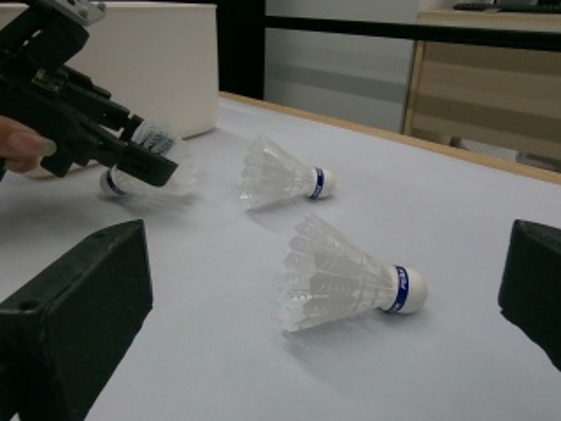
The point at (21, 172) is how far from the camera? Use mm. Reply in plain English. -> It's 277 mm away.
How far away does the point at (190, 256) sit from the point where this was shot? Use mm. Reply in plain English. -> Approximately 262 mm.
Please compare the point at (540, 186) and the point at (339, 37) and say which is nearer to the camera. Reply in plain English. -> Should be the point at (540, 186).
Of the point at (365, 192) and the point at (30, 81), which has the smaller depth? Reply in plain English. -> The point at (30, 81).
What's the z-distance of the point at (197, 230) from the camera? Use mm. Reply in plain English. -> Depth: 292 mm.
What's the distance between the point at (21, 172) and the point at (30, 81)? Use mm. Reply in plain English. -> About 70 mm, straight-line.
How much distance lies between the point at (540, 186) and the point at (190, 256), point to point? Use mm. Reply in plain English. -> The distance is about 335 mm.
